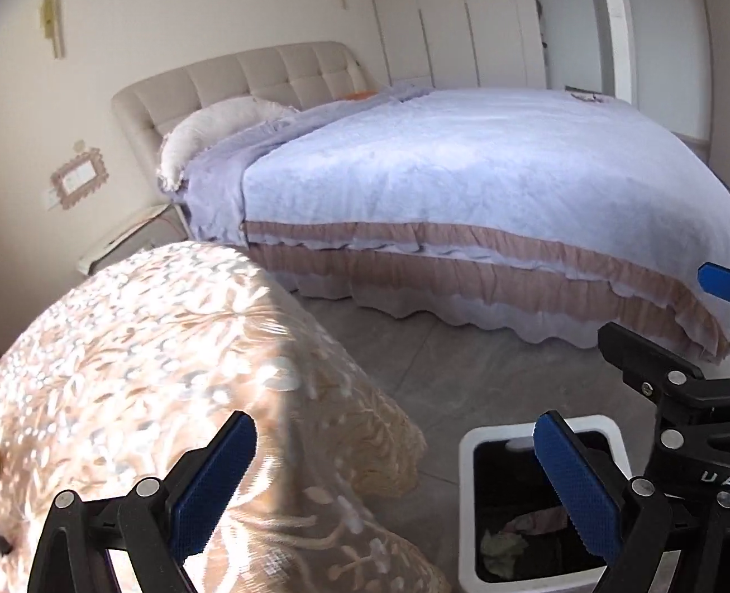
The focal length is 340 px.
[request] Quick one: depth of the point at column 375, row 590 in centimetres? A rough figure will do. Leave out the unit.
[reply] 13
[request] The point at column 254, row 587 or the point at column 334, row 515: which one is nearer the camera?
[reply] point at column 254, row 587
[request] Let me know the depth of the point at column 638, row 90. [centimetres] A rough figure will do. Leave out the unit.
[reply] 182
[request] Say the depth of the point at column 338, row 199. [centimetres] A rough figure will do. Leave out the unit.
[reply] 85
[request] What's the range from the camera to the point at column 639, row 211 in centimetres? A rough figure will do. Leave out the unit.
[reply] 46
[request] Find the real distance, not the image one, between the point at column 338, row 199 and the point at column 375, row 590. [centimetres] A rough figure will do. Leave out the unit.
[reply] 82
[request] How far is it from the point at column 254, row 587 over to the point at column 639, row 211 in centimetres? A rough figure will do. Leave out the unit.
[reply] 70
